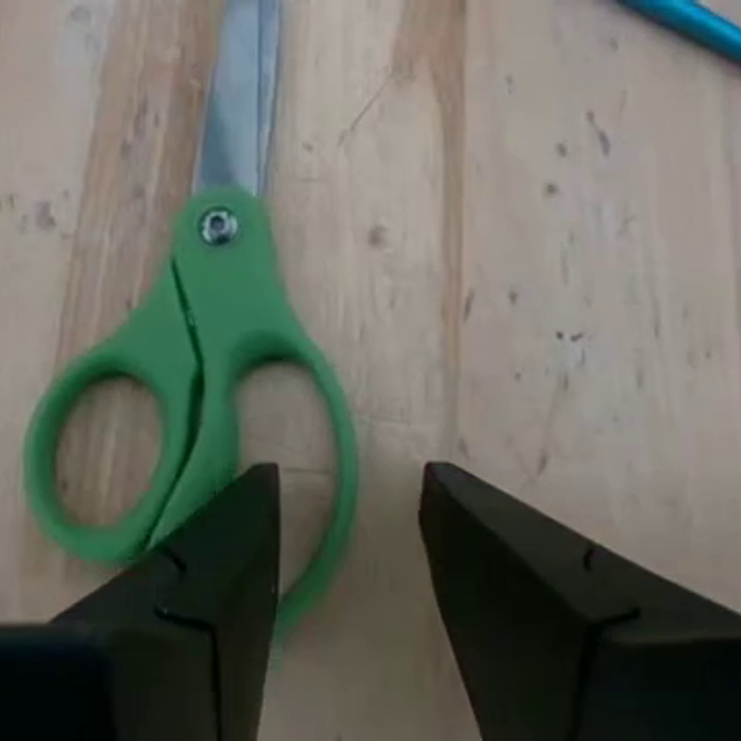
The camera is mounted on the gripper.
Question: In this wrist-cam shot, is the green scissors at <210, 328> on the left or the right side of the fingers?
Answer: Left.

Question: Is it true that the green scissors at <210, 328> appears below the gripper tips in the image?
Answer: No.

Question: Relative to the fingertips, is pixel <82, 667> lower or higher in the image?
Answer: Lower.

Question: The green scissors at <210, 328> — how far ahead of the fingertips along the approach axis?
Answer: ~15 millimetres.

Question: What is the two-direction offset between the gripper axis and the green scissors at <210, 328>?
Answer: Left by 23 millimetres / up by 23 millimetres.

